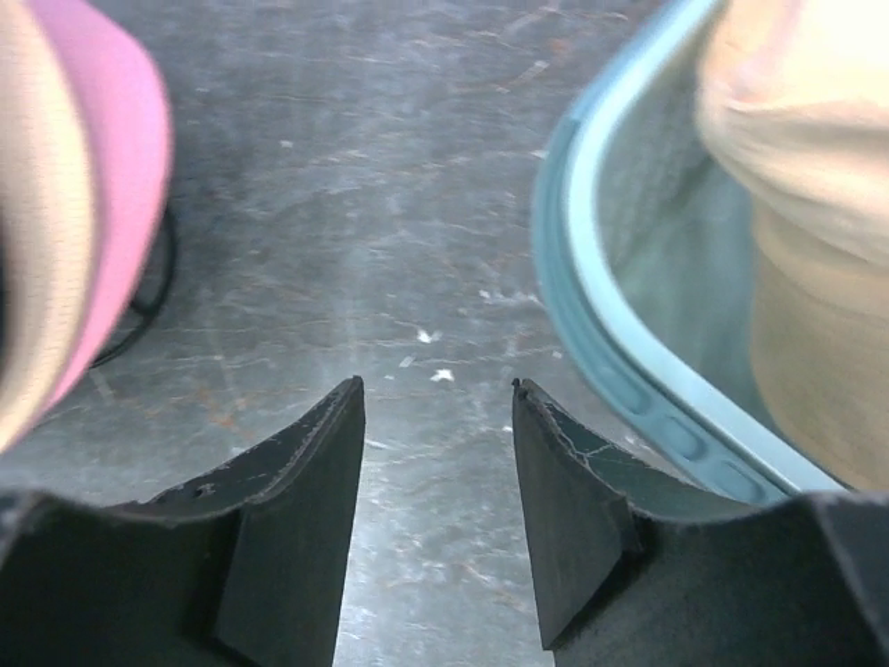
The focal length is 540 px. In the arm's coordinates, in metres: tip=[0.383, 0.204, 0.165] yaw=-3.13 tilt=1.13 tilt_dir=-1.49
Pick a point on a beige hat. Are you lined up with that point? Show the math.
Beige hat: at (825, 195)
Where the gripper would land, going straight down: (479, 432)
Offset right in the picture ≈ 0.103 m
Offset up in the picture ≈ 0.048 m
Picture right, in the arm's axes = (cos(yaw), sin(yaw)) = (cos(-3.13), sin(-3.13)) = (-1.000, -0.012)
Picture up, in the arm's axes = (-sin(yaw), cos(yaw)) = (0.012, -1.000)
Move = offset right × picture right + offset up × picture up = 0.103 × (-1.000, -0.012) + 0.048 × (0.012, -1.000) = (-0.102, -0.049) m
Target = tip + move = (0.383, 0.204) + (-0.102, -0.049) = (0.281, 0.155) m
Distance to move = √((-0.102)² + (-0.049)²) = 0.113 m
Lined up (within 0.02 m)? 0.113 ≥ 0.02, so no
